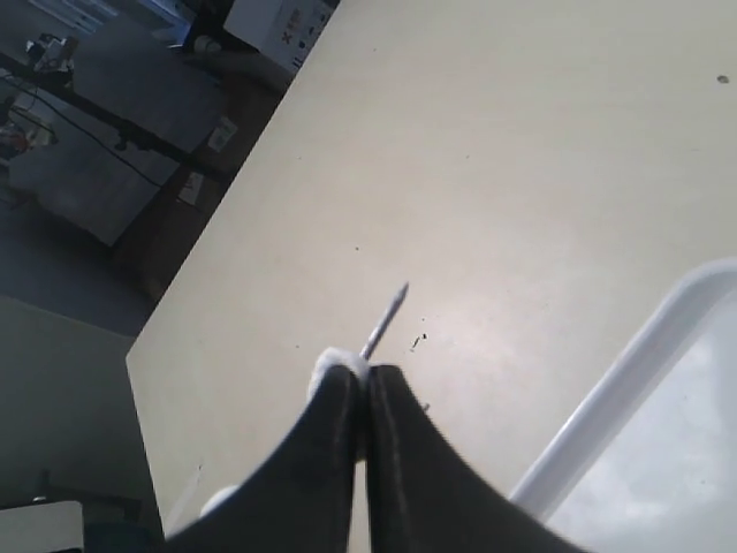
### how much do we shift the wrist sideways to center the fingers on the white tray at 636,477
Close to 12.2 cm right.

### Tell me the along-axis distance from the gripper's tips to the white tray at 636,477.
Close to 10.2 cm.

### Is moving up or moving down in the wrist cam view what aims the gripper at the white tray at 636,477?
Go down to aim at the white tray at 636,477.

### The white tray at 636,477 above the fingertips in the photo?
No.

